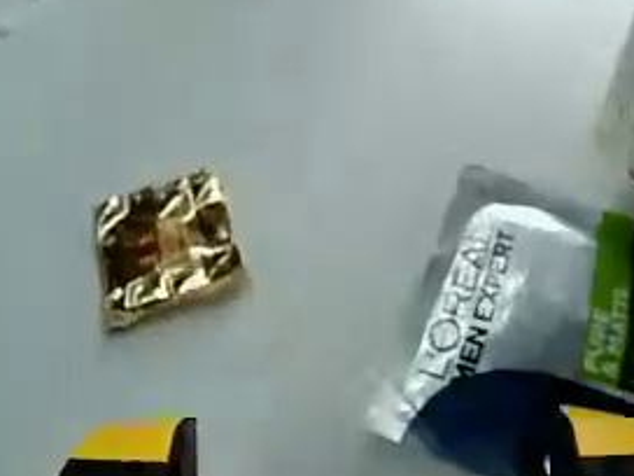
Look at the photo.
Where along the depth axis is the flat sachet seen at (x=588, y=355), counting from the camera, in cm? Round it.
Depth: 15 cm.
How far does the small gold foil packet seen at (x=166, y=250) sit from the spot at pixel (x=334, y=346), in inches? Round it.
Straight line: 3 in.
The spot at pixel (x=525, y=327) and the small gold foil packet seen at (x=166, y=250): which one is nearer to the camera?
The spot at pixel (x=525, y=327), I think.
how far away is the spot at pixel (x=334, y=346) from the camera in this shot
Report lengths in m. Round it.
It's 0.17 m away.
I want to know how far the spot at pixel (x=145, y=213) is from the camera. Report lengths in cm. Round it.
Looks like 20 cm.
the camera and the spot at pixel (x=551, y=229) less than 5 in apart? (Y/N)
N
